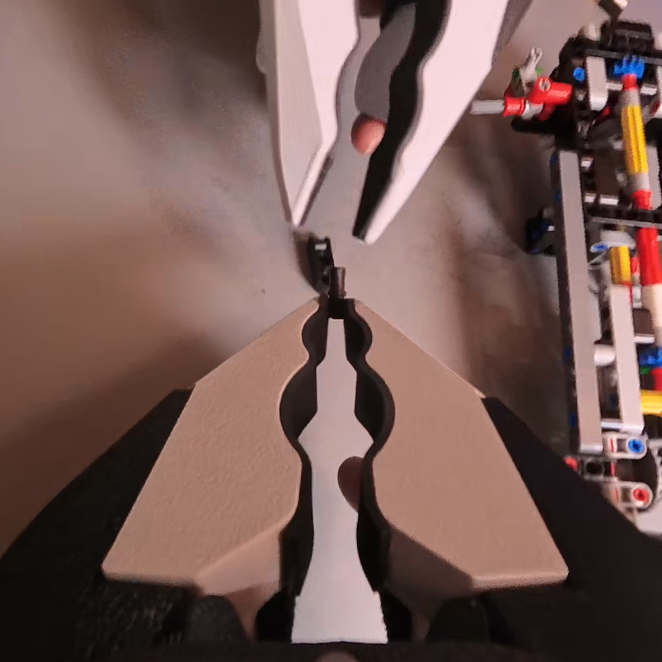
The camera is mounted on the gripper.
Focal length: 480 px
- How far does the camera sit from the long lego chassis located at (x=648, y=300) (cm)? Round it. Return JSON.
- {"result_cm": 18}
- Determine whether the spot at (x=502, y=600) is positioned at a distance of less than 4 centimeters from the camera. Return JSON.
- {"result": false}
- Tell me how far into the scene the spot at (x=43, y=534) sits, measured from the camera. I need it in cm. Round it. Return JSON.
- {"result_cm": 7}
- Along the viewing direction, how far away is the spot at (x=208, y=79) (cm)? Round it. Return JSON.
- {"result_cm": 21}
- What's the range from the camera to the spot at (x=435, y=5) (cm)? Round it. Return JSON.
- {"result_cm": 14}
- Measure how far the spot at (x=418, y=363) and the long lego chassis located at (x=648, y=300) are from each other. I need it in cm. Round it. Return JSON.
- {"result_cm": 13}
